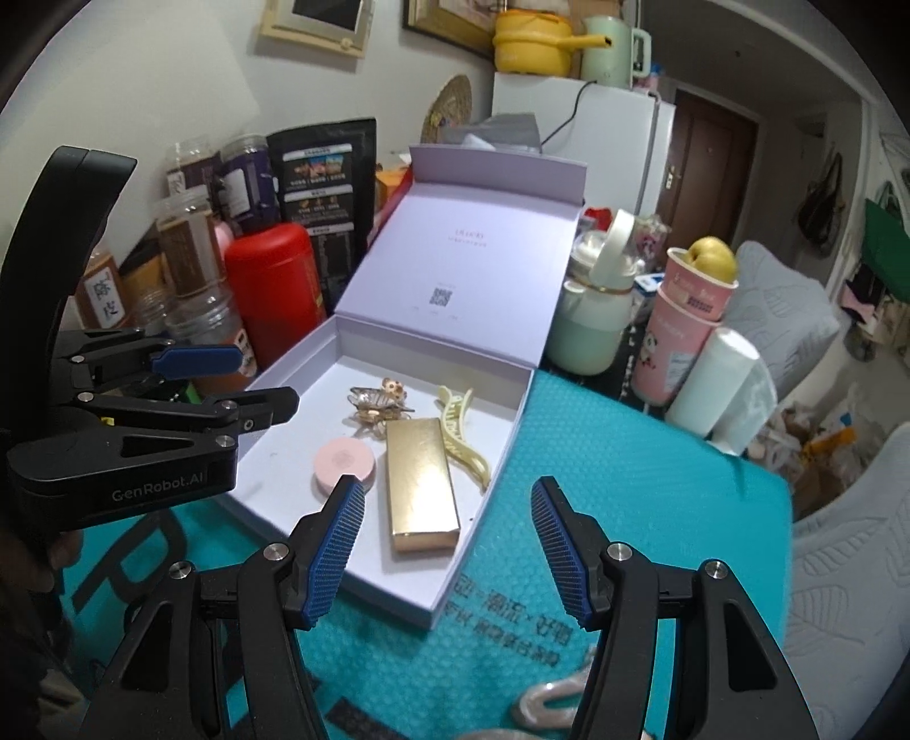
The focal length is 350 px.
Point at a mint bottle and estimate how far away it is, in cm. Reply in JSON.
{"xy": [592, 319], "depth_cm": 34.2}
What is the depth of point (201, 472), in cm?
8.8
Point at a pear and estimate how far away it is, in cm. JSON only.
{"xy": [712, 260], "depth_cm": 24.7}
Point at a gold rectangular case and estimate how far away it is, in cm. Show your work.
Pixel: (421, 484)
Edge pixels: (387, 487), (452, 482)
Span in the image = √((452 − 387)² + (487 − 482)²) = 65 px
True span ≈ 4.5 cm
Depth = focal length × true span ÷ span in the image = 350 × 4.5 ÷ 65 = 24.2 cm
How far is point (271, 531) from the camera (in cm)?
20.1
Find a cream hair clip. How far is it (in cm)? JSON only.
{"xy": [459, 444], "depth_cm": 28.6}
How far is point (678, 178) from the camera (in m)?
2.457
